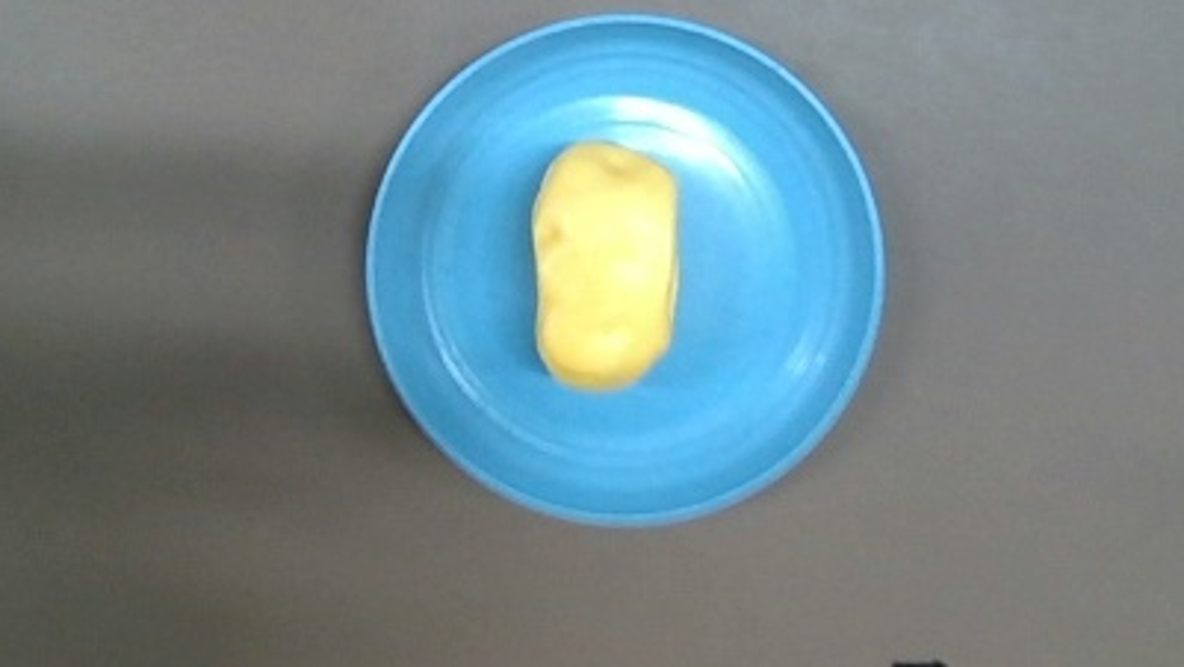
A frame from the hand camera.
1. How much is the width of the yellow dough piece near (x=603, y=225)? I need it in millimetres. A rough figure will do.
50 millimetres.
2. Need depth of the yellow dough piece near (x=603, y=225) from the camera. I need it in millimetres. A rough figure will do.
402 millimetres.
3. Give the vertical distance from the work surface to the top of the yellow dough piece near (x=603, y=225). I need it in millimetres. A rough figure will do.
56 millimetres.
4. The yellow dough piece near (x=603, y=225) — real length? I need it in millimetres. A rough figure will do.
89 millimetres.
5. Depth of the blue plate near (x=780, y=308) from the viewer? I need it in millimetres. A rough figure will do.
451 millimetres.
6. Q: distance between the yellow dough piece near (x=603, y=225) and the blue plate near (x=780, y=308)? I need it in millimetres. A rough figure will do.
90 millimetres.
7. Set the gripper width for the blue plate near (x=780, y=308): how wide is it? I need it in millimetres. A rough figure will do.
196 millimetres.
